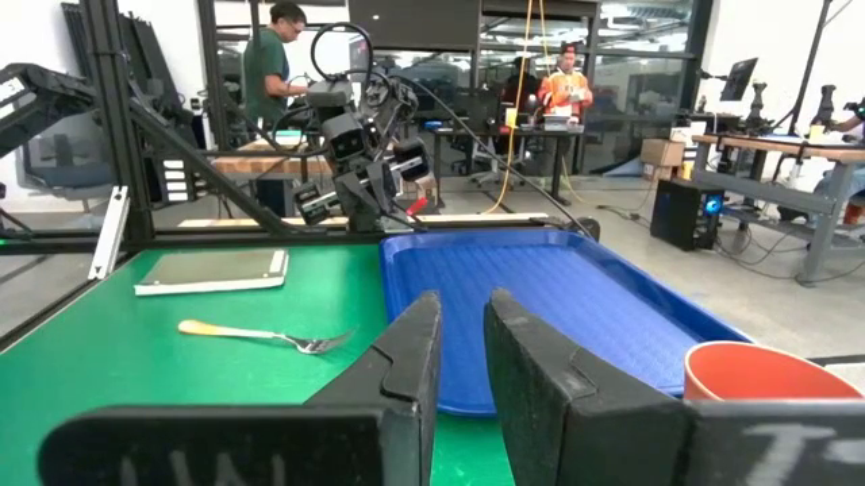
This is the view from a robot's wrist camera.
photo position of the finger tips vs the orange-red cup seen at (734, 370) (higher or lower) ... higher
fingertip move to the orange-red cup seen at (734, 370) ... right by 0.213 metres / down by 0.147 metres / forward by 0.171 metres
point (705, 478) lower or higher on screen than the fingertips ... lower
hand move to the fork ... left by 0.130 metres / down by 0.201 metres / forward by 0.280 metres
